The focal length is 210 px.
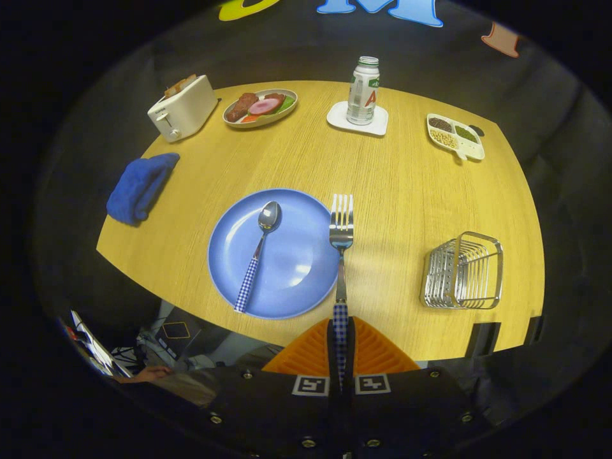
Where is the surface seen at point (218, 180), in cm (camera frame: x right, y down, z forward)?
(-17.8, -11.1, 38.6)

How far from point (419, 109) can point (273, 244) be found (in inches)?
22.27

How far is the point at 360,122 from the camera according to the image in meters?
0.40

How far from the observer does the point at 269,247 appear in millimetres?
309

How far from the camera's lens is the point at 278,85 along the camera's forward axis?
0.54m

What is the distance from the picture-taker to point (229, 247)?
0.31 m

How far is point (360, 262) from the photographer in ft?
0.95

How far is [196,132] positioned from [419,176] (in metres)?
0.58

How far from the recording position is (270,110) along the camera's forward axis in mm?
428

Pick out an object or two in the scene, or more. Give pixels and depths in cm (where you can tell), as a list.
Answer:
- blue cloth [141, 187]
- bottle [363, 90]: 30.7 cm
- blue plate [296, 267]: 29.1 cm
- spoon [259, 248]: 30.0 cm
- fork [341, 240]
- wire cutlery holder [463, 270]

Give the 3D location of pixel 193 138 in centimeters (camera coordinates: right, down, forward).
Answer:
(-32.3, -28.4, 46.4)

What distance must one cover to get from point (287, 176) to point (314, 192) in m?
0.07

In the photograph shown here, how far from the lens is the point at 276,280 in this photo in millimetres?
286

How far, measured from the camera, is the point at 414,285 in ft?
0.87

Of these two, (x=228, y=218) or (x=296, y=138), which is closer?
(x=228, y=218)

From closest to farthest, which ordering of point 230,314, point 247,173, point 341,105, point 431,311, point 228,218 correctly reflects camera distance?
point 431,311 → point 230,314 → point 228,218 → point 247,173 → point 341,105

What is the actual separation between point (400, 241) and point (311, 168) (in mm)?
216
